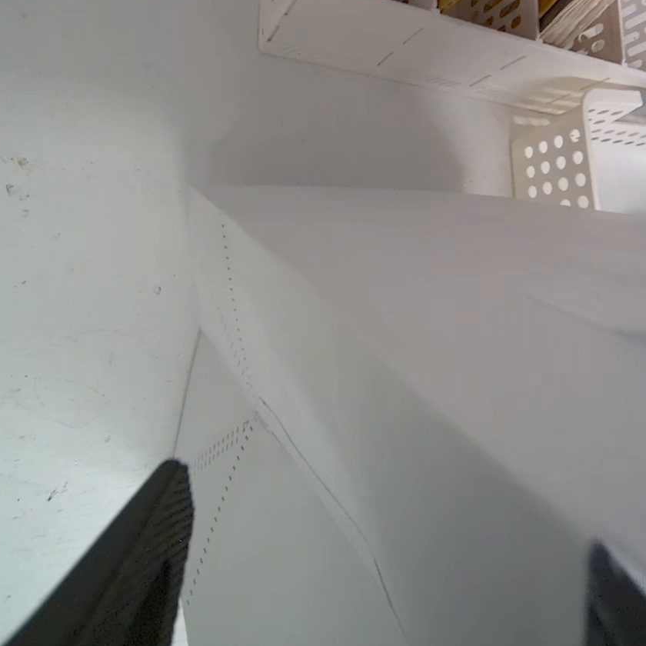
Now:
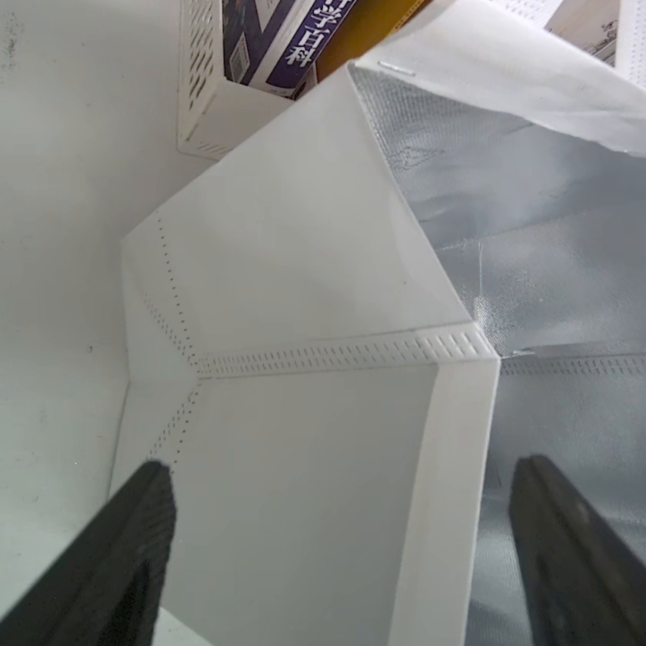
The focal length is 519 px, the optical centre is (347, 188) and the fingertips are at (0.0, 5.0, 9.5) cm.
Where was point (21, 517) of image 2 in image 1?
[94, 455]
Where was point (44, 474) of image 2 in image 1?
[115, 415]
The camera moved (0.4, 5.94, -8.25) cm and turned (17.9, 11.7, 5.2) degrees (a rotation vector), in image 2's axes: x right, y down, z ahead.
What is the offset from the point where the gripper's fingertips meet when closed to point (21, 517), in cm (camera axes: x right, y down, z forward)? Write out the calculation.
Same point in image 1: (94, 455)
Lens distortion: small
With the camera's turn undone = (94, 455) rotated by (-17.9, -11.7, -5.2) degrees = (-113, 825)
Shift in y = 825 - 517 = 308 px
Pixels from centre = 825 - 188 = 637 px
Depth = (focal length * move down - pixels from centre * move ahead) / shift = (519 * 5.94 - 637 * (-8.25)) / 308 = (3082.86 - (-5255.25)) / 308 = 8338.11 / 308 = 27.1 cm
Right of the camera ≈ -17.1 cm
Down from the camera ≈ 16.1 cm
From the fingertips = (right, down, depth) - fingertips = (-17.1, 16.1, 27.1) - (0.0, 5.0, 9.5) = (-17.1, 11.1, 17.6) cm
Would the fingertips close on that exact spot? no
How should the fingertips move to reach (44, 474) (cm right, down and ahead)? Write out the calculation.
Same point in image 1: (115, 415)
Lens distortion: small
With the camera's turn undone = (115, 415) rotated by (-17.9, -11.7, -5.2) degrees = (-71, 742)
Shift in y = 742 - 474 = 268 px
Pixels from centre = 742 - 188 = 554 px
Depth = (focal length * move down - pixels from centre * move ahead) / shift = (519 * 5.94 - 554 * (-8.25)) / 268 = (3082.86 - (-4570.5)) / 268 = 7653.36 / 268 = 28.6 cm
Right of the camera ≈ -16.8 cm
Down from the camera ≈ 14.8 cm
From the fingertips = (right, down, depth) - fingertips = (-16.8, 14.8, 28.6) - (0.0, 5.0, 9.5) = (-16.8, 9.8, 19.1) cm
Would the fingertips close on that exact spot? no
